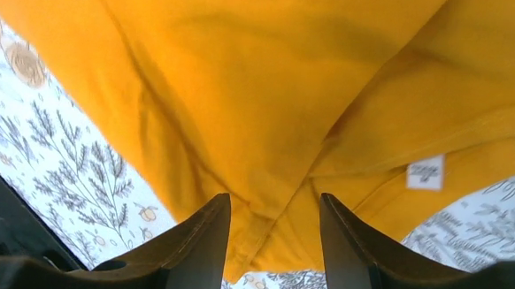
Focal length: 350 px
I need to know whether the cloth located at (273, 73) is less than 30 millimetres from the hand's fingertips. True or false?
false
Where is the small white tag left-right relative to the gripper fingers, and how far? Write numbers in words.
right by sixty-five millimetres
